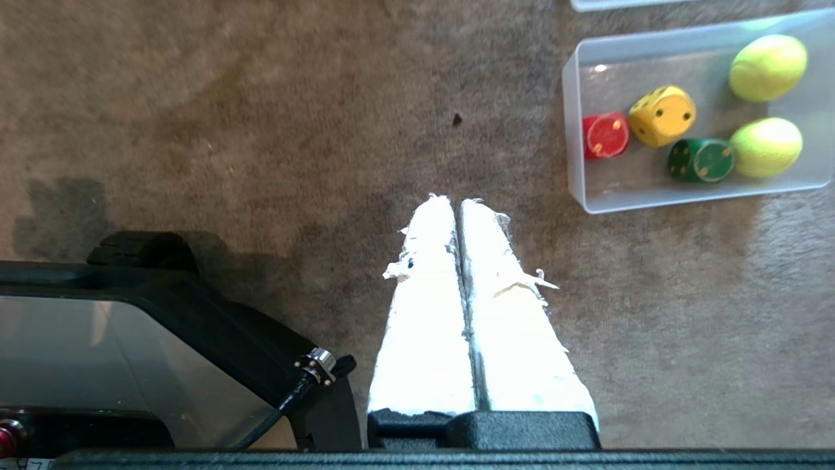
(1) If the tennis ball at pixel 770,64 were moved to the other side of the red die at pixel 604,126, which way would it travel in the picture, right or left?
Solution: Left.
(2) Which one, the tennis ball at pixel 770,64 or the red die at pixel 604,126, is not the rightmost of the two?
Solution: The red die.
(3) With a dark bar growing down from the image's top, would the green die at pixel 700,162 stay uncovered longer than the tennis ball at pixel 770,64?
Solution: Yes.
